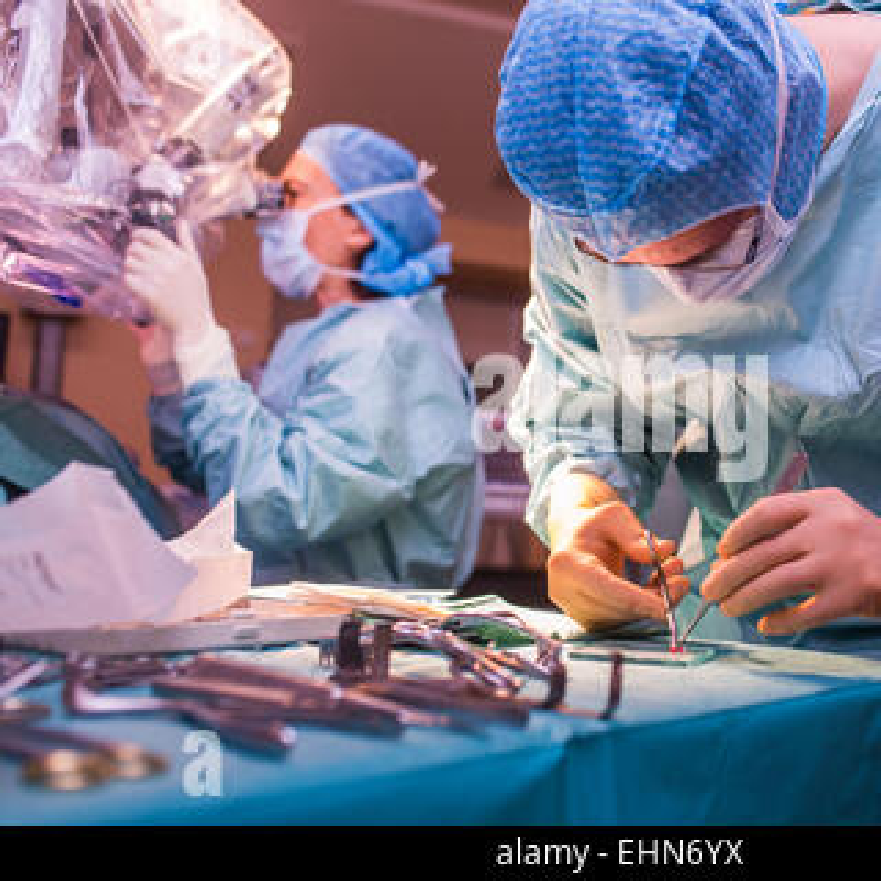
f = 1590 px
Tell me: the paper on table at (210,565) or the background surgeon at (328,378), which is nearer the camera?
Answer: paper on table
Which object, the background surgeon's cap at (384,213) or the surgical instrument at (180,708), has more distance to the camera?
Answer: background surgeon's cap
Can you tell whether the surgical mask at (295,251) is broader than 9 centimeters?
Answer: yes
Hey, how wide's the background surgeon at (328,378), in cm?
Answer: 38.5
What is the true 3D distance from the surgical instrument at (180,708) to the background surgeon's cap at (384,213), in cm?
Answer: 131.3
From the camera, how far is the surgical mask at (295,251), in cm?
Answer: 222.4
